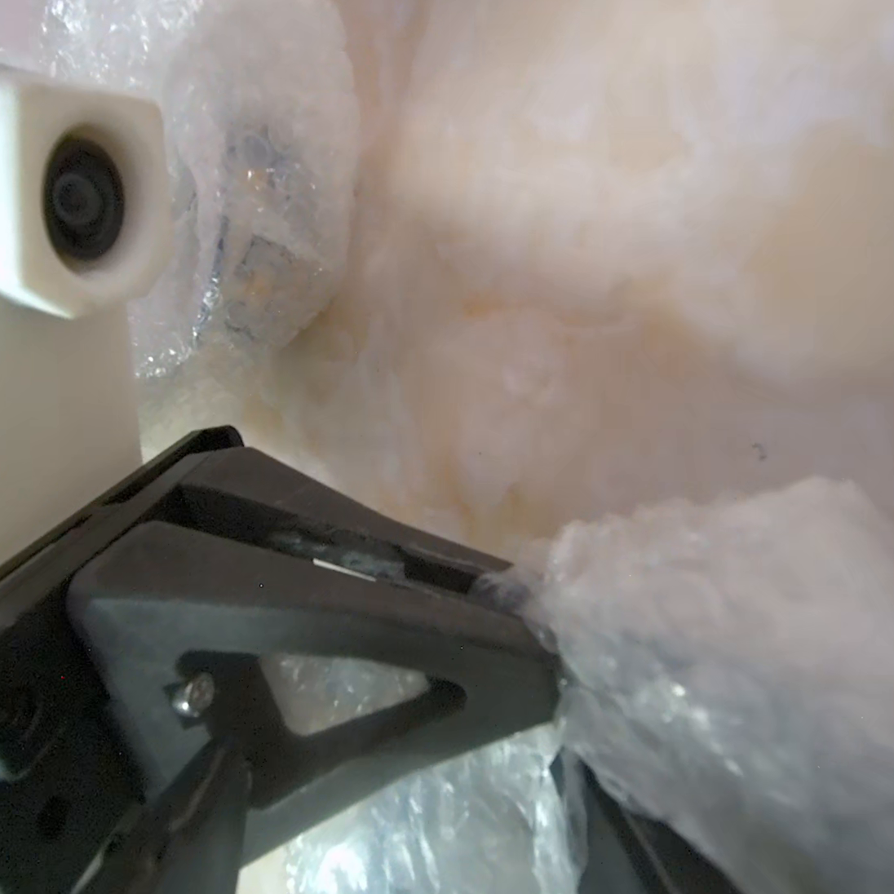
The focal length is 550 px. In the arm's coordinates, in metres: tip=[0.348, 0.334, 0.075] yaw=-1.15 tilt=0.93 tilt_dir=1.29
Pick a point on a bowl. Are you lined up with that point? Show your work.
Bowl: pixel (254, 205)
Going straight down, the gripper lands at: (432, 765)
Error right in the picture ≈ -0.078 m
Error up in the picture ≈ 0.128 m
Picture right, in the arm's axes = (cos(yaw), sin(yaw)) = (cos(-1.15), sin(-1.15)) = (0.408, -0.913)
Picture up, in the arm's axes = (-sin(yaw), cos(yaw)) = (0.913, 0.408)
Move = error right × picture right + error up × picture up = -0.078 × (0.408, -0.913) + 0.128 × (0.913, 0.408) = (0.085, 0.123) m
New position = tip + move = (0.348, 0.334) + (0.085, 0.123) = (0.433, 0.457) m
Distance to move = √(0.085² + 0.123²) = 0.150 m
Lined up (within 0.02 m)? 0.150 ≥ 0.02, so no
